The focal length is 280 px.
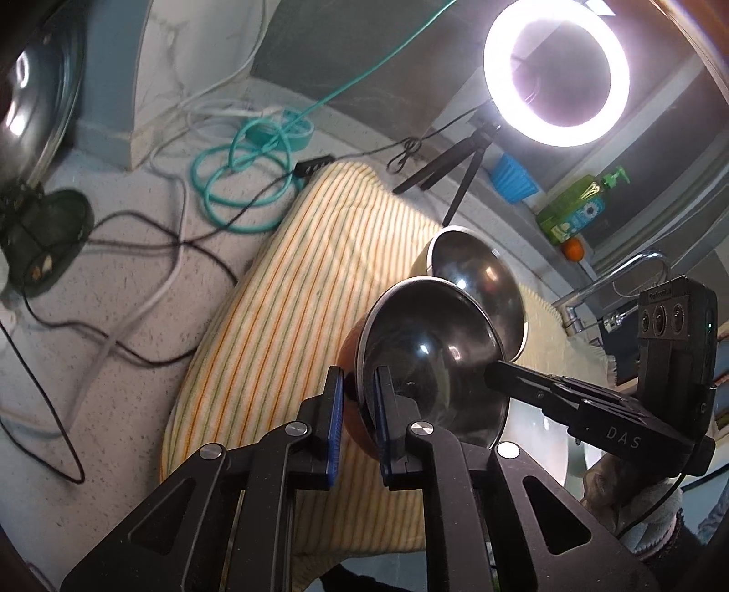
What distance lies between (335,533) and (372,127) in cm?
57.5

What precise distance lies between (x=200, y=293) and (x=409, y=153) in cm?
34.8

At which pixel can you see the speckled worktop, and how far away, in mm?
[137, 296], 188 mm

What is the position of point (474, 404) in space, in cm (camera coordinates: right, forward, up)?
(7.6, 16.6, -6.8)

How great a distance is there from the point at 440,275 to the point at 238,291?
19.4 cm

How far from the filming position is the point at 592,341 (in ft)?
1.905

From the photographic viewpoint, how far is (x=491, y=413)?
0.153 meters

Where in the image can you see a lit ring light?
(556, 73)

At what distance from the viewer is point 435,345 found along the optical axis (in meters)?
0.187

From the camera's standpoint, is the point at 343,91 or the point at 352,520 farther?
the point at 343,91

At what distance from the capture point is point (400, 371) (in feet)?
0.588

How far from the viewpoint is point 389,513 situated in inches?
7.12

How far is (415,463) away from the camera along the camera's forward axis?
68mm

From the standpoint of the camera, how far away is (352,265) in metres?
0.278

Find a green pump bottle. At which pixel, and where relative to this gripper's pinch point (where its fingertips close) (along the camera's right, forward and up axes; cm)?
(579, 207), offset (49.7, 33.1, 24.7)

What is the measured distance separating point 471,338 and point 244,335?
164 millimetres

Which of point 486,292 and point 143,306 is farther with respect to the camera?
point 486,292

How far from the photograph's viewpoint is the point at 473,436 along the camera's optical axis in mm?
150

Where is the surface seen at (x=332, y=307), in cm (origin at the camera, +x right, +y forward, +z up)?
(-2.4, 24.7, -0.5)

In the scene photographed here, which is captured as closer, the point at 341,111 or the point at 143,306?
the point at 143,306

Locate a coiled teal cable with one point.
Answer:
[237, 191]
